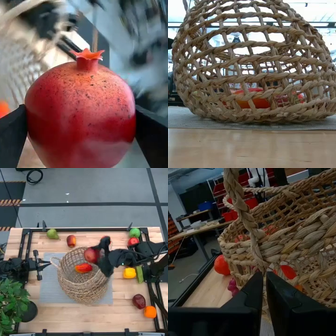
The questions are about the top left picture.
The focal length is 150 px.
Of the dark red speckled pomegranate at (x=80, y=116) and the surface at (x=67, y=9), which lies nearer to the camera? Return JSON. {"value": "dark red speckled pomegranate at (x=80, y=116)"}
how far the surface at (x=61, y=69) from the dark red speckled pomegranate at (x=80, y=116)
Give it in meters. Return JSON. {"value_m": 0.032}
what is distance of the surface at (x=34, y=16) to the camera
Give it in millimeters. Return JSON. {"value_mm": 385}
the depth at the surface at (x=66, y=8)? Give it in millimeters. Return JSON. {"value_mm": 405}
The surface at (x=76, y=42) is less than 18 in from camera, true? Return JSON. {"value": false}
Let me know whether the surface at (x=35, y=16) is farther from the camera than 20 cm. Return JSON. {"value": true}
